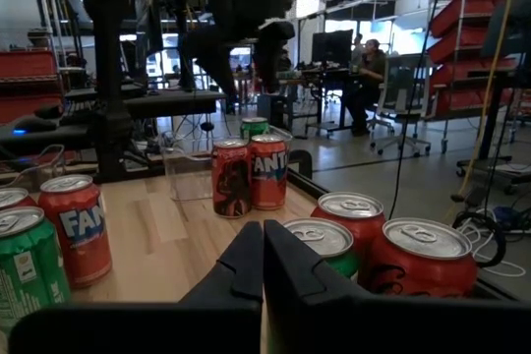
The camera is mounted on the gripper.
**Question:** If the photo were rotated 90 degrees clockwise, would the red soda can at 7,198 appear below or above the green soda can at 324,234?
a: above b: below
**Answer:** a

**Question:** When the wrist drifts left in the image from above the red soda can at 7,198, is it going away from or toward the green soda can at 324,234?
a: toward b: away from
**Answer:** b

